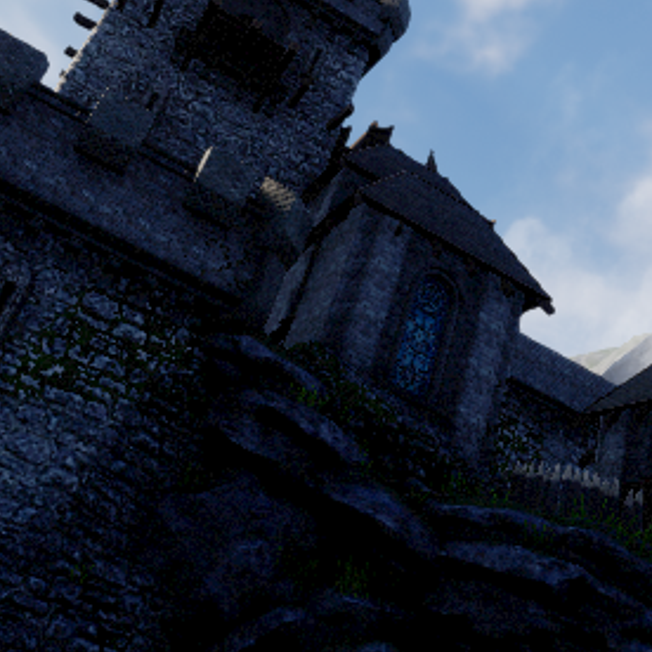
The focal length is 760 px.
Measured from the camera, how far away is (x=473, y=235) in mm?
24020

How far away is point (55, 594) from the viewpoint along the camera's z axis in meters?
16.0

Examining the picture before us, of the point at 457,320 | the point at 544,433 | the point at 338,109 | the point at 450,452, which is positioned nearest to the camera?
the point at 450,452

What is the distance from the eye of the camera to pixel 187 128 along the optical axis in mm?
26506

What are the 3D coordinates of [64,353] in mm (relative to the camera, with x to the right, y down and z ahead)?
(-6019, 535, 17426)

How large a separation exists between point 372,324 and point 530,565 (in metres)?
7.63

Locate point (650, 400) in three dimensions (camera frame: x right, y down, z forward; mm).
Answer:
(10528, 2263, 25197)

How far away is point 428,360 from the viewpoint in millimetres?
22028

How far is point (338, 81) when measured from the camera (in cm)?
3003

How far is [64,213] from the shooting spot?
17.8 metres

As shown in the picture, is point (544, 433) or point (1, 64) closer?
point (1, 64)

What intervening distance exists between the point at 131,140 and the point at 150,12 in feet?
36.9

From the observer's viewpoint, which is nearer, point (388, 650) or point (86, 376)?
point (388, 650)

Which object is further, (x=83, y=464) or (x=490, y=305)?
(x=490, y=305)

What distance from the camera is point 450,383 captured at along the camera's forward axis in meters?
21.7

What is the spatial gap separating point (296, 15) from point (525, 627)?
24.2m

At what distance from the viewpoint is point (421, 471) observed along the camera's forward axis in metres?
20.0

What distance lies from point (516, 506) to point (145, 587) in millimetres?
8211

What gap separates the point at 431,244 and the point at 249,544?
408 inches

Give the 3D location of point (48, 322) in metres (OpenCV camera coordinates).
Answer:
(-6.43, -0.17, 17.43)

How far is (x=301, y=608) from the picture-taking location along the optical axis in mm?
16033

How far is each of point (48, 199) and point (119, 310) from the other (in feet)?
10.3

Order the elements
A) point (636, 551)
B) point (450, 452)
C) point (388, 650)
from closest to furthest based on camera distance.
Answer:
point (388, 650) → point (636, 551) → point (450, 452)
